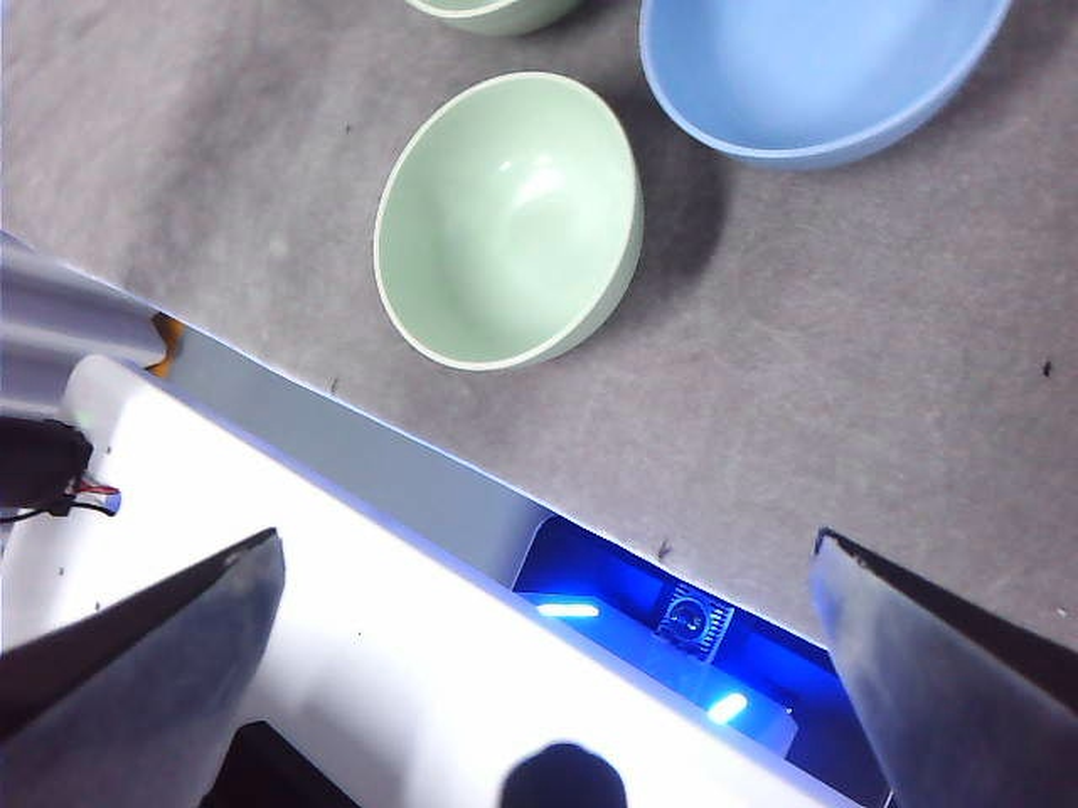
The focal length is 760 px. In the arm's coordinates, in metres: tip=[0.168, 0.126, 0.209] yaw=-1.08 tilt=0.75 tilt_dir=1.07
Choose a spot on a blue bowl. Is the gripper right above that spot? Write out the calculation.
Blue bowl: at (780, 83)
Going straight down, the gripper lands at: (773, 573)
Error right in the image ≈ 0.018 m
Error up in the image ≈ 0.209 m
Image right, in the arm's axes = (cos(yaw), sin(yaw)) = (cos(-1.08), sin(-1.08)) = (0.471, -0.882)
Image up, in the arm's axes = (-sin(yaw), cos(yaw)) = (0.882, 0.471)
Move = error right * image right + error up * image up = 0.018 * (0.471, -0.882) + 0.209 * (0.882, 0.471) = (0.193, 0.083) m
Goal = tip + move = (0.168, 0.126) + (0.193, 0.083) = (0.361, 0.209) m
Distance to move = sqrt(0.193^2 + 0.083^2) = 0.210 m
Lined up (within 0.02 m)? 0.210 >= 0.02, so no
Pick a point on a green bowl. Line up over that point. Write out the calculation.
Green bowl: at (511, 223)
Going straight down, the gripper lands at: (773, 573)
Error right in the image ≈ -0.122 m
Error up in the image ≈ 0.177 m
Image right, in the arm's axes = (cos(yaw), sin(yaw)) = (cos(-1.08), sin(-1.08)) = (0.471, -0.882)
Image up, in the arm's axes = (-sin(yaw), cos(yaw)) = (0.882, 0.471)
Move = error right * image right + error up * image up = -0.122 * (0.471, -0.882) + 0.177 * (0.882, 0.471) = (0.099, 0.191) m
Goal = tip + move = (0.168, 0.126) + (0.099, 0.191) = (0.267, 0.317) m
Distance to move = sqrt(0.099^2 + 0.191^2) = 0.215 m
Lined up to begin with (within 0.02 m)? 0.215 >= 0.02, so no
